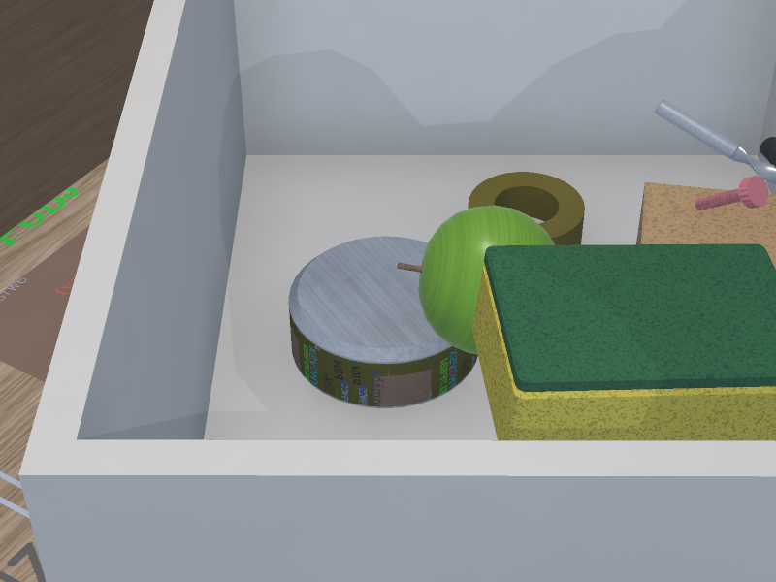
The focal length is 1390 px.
Operator: Judging from the image, how far is the sponge near column 629, row 341 from the can near column 371, row 327? (Unit: centimeters)
Robot: Looks like 17.9 cm.
Operator: What's the depth to the bolt near column 746, row 193? (Unit: centimeters)
Robot: That's 52.4 cm.
Operator: Tell me the distance from the camera to point column 701, row 93. (Unit: centimeters)
Robot: Approximately 72.5 cm.
Operator: How far into the scene is the sponge near column 629, row 341, counting from the camera? (Unit: centimeters)
Robot: Looks like 43.1 cm.
